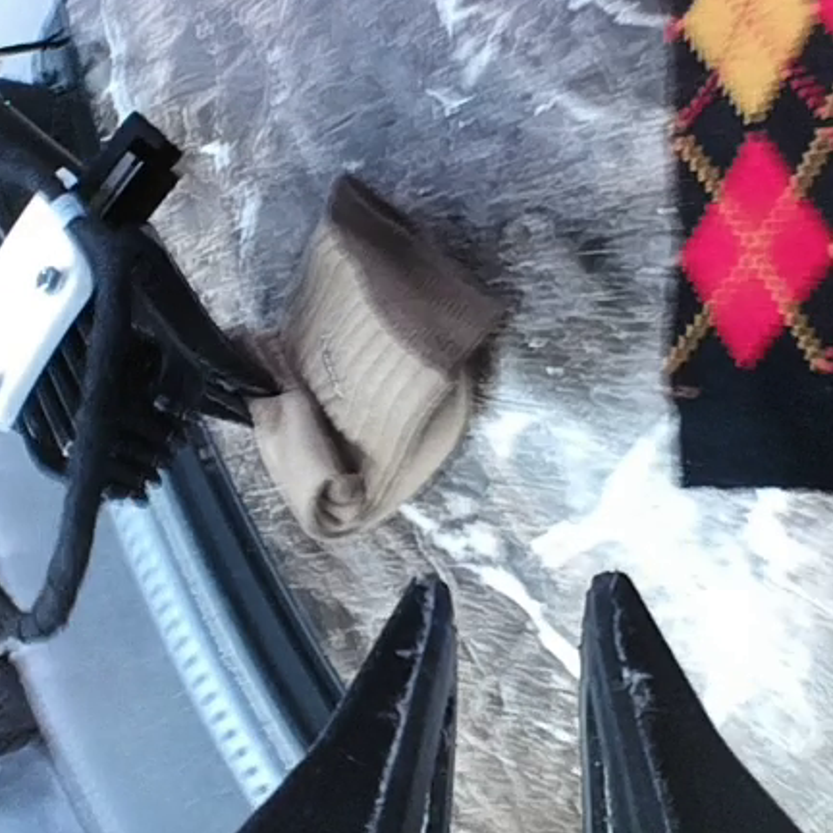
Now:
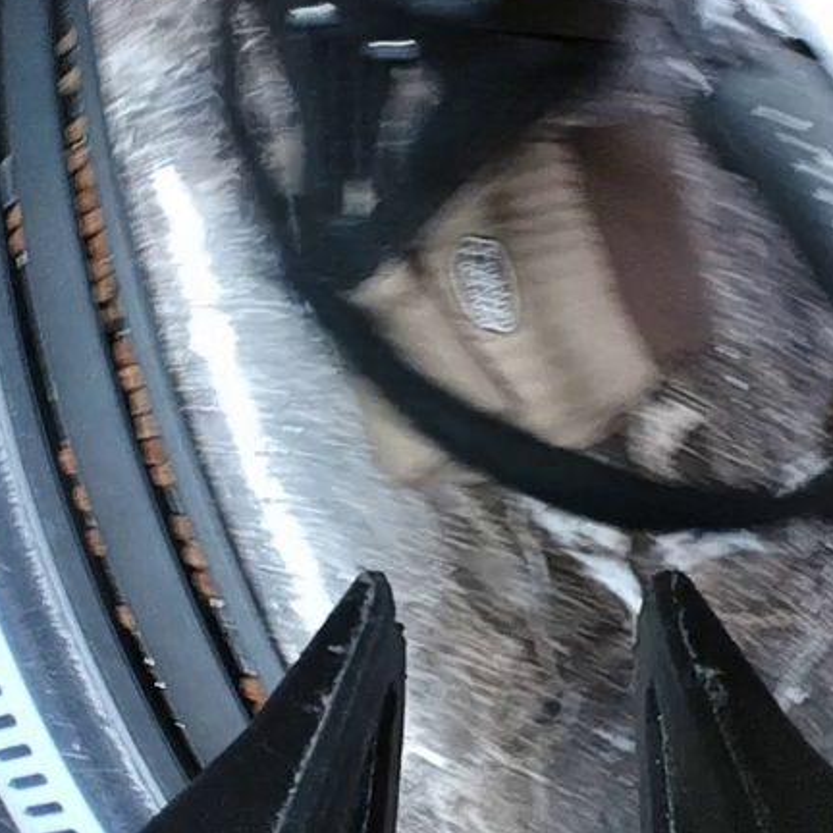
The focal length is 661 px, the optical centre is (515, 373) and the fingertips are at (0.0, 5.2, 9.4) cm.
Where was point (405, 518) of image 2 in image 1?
[362, 557]
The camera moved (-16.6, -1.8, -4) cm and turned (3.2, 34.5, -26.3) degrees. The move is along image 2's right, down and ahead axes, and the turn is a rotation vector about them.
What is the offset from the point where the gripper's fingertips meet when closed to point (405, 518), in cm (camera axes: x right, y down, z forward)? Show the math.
Same point in image 1: (362, 557)
Lens distortion: small
Corrected for the turn = (362, 557) rotated by (-3.2, -34.5, 26.3) degrees = (-335, 443)
Shift in x = -335 − 405 = -740 px
Pixels from centre = -335 − 515 = -850 px
Depth = (focal length × move right − pixels from centre × move ahead) ÷ shift = (661 × (-16.6) − (-850) × (-4)) ÷ (-740) = (-10972.6 − 3400) ÷ (-740) = -14372.6 ÷ (-740) = 19.4 cm
Right of the camera = (x − centre x) × depth ÷ focal length = (405 − 515) × 19.4 ÷ 661 = -3.2 cm
Down from the camera = (y − centre y) × depth ÷ focal length = (518 − 373) × 19.4 ÷ 661 = 4.3 cm
From the fingertips = (right, down, depth) − fingertips = (-3.2, 4.3, 19.4) − (0.0, 5.2, 9.4) = (-3.2, -0.9, 10.0) cm
Would closing now pinch that exact spot? no
